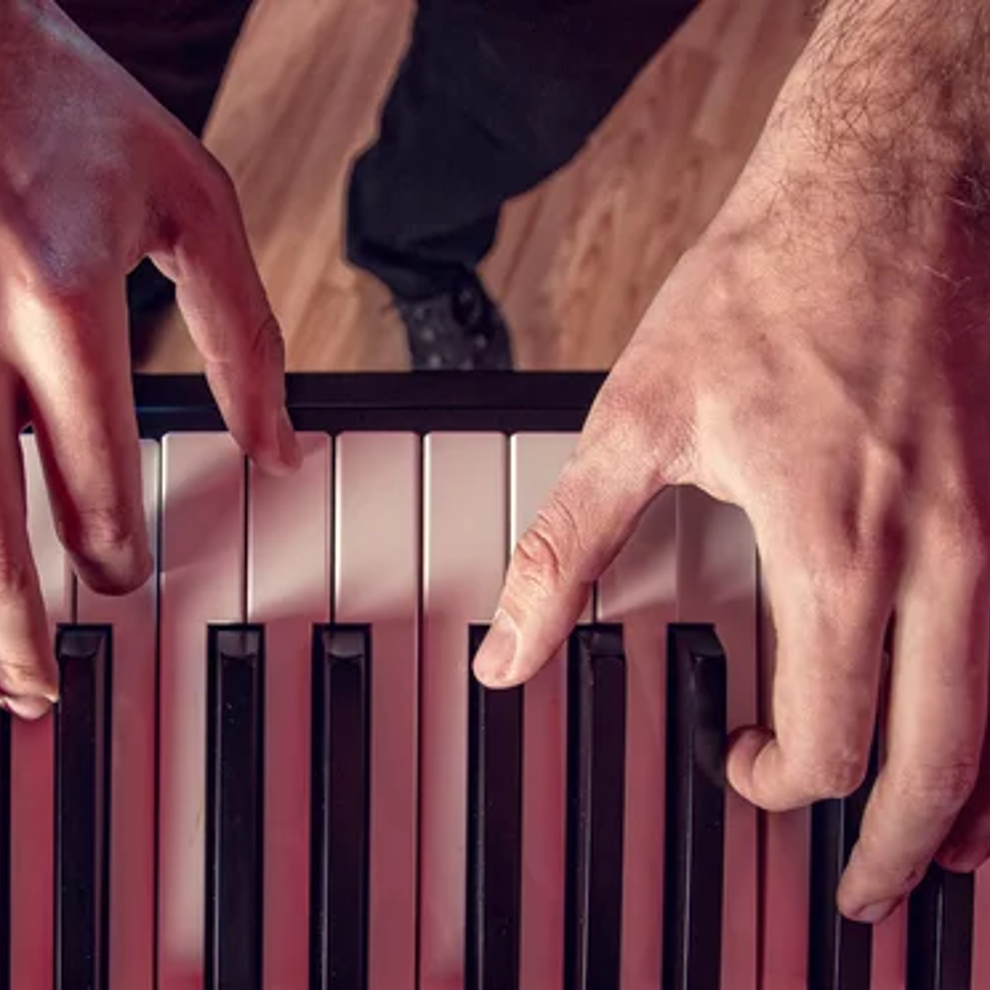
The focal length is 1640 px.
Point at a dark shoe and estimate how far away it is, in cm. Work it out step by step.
Pixel: (456, 331)
Edges: (397, 312), (506, 341)
Span in pixels = √((506 - 397)² + (341 - 312)²) = 113 px
Real span ≈ 9.5 cm
Distance = focal length · real span / span in pixels = 1640 · 9.5 / 113 = 137.9 cm
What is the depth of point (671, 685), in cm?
85.9
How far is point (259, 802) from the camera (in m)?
0.84
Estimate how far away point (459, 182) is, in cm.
125.2
